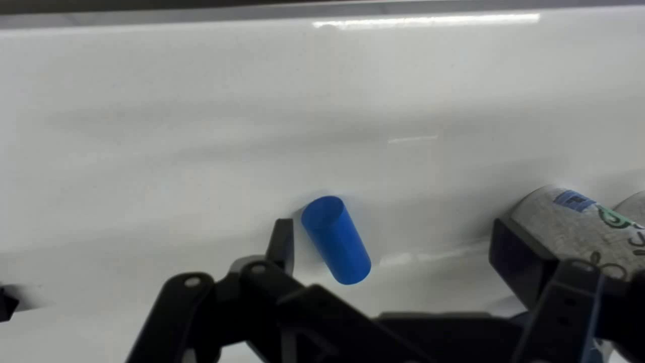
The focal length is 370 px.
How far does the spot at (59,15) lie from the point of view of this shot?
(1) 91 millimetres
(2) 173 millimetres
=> 2
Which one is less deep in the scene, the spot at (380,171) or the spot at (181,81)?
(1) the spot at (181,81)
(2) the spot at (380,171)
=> 1
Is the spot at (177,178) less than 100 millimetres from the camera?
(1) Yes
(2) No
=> 2
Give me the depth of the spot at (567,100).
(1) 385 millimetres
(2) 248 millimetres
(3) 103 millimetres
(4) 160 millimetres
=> 2
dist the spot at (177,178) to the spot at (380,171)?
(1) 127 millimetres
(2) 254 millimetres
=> 1
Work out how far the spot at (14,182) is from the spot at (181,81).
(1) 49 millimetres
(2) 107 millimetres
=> 2
